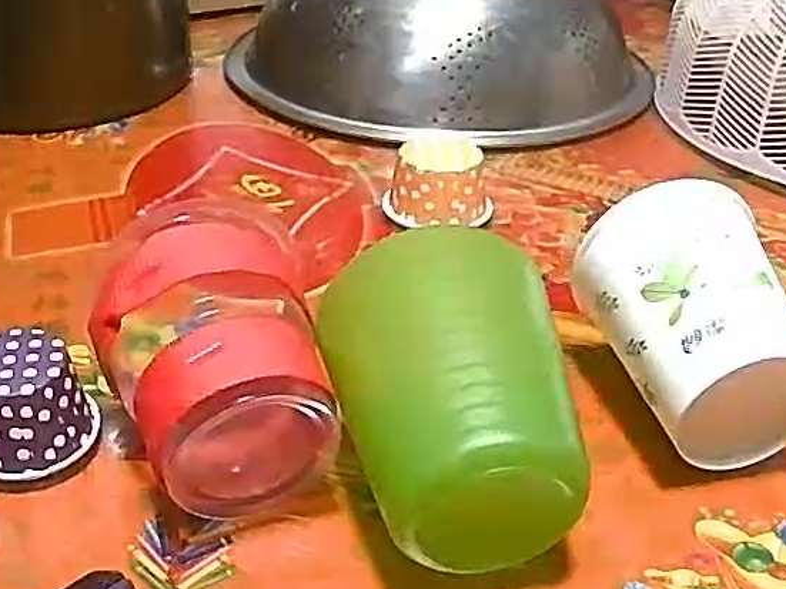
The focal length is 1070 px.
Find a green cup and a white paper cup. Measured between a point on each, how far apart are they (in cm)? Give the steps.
Green cup: pixel (434, 327), depth ≈ 28.1 cm
White paper cup: pixel (672, 275), depth ≈ 32.5 cm
Gap across the image ≈ 7.3 cm
Depth gap = 32.5 - 28.1 = 4.4 cm
Distance = sqrt(gap across the image^2 + depth gap^2) = sqrt(7.3^2 + 4.4^2) = 8.5 cm
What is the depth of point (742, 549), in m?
0.31
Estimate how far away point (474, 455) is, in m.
0.26
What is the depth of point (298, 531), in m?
0.30
